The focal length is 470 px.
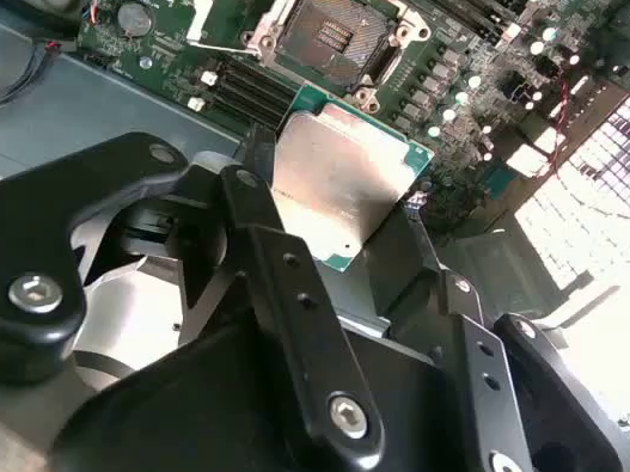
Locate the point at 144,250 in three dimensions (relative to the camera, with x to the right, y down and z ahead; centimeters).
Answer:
(-3.9, 0.3, 10.5)

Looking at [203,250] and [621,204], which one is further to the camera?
[621,204]

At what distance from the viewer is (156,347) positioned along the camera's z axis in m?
0.397

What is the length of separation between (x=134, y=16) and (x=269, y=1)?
8.3cm

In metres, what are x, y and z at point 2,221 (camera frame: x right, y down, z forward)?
(-0.046, -0.002, 0.068)

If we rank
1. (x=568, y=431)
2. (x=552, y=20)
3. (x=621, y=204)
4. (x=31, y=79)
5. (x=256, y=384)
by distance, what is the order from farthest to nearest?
1. (x=552, y=20)
2. (x=621, y=204)
3. (x=31, y=79)
4. (x=568, y=431)
5. (x=256, y=384)

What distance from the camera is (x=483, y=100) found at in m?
0.320

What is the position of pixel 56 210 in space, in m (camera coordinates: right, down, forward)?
(-0.042, -0.004, 0.074)

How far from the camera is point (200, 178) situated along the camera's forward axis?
0.111 m

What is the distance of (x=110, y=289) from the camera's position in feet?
1.308

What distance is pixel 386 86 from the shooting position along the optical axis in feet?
1.025

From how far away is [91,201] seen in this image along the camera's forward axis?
8.0cm

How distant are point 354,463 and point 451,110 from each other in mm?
293

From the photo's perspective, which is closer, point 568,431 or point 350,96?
point 568,431

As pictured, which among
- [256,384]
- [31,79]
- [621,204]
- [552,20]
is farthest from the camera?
[552,20]

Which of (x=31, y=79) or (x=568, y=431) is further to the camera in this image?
(x=31, y=79)

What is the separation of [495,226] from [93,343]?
31.6 centimetres

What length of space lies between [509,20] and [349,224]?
0.202 m

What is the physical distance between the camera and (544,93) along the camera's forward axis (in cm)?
31.2

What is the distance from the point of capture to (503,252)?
1.013ft

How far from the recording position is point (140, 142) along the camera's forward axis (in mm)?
101

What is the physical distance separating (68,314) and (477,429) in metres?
0.062

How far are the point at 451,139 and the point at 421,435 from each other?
290 millimetres
